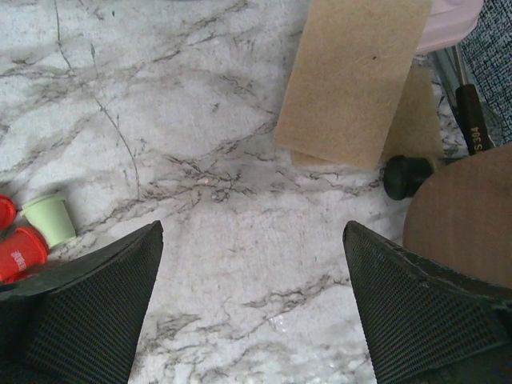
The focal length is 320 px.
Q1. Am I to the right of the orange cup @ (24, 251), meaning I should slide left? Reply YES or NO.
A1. YES.

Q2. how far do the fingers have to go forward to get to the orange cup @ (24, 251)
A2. It's 0.045 metres.

